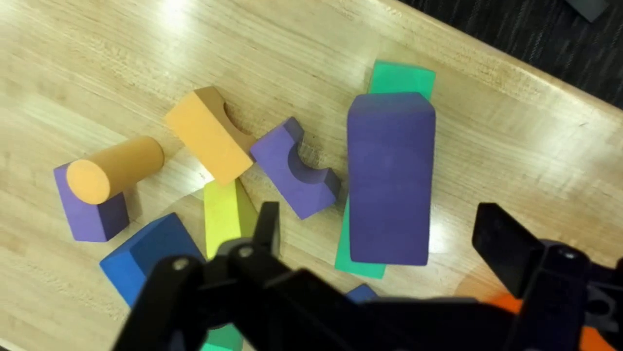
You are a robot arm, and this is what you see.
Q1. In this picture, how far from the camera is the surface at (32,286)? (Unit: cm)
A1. 45

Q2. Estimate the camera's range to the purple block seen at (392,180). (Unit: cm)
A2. 16

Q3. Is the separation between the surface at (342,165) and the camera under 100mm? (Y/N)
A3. N

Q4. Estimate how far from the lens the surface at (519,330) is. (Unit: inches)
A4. 3

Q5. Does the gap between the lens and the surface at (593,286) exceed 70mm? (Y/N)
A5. Y

